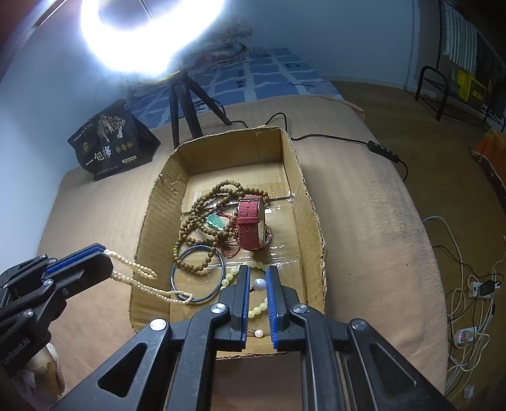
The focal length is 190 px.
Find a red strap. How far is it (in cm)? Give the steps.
Location: (248, 218)
Edges: (248, 195), (250, 250)
Size in the image = √((250 - 248)² + (250 - 195)²) = 55 px
True size ≈ 5.4 cm
Distance from the camera = focal length · true size / size in the image = 190 · 5.4 / 55 = 18.7 cm
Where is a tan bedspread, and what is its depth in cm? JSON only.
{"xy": [383, 279], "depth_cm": 17.8}
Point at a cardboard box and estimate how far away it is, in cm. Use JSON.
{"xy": [259, 157], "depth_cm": 28.7}
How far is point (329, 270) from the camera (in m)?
0.197
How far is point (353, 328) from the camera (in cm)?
6.5
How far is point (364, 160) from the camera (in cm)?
27.4
